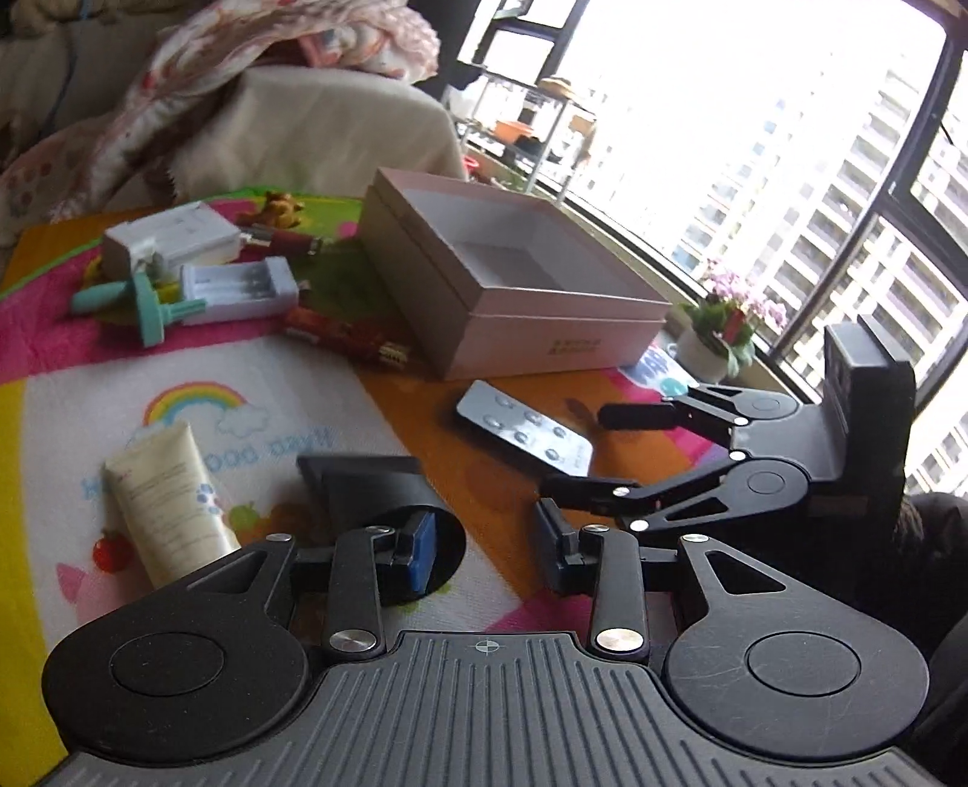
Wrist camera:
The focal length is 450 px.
real length of the remote? Reply in plain English.
It measures roughly 84 mm.
which of the potted plant and the remote does the camera see from farther away
Reply in plain English.
the potted plant
Compute the norm of the vector from the potted plant at (x=720, y=333) to the remote at (x=527, y=433). Reply in plain English.
roughly 1664 mm
Estimate the camera's range to the cream tube. Reply in plain English.
It's about 140 mm away.
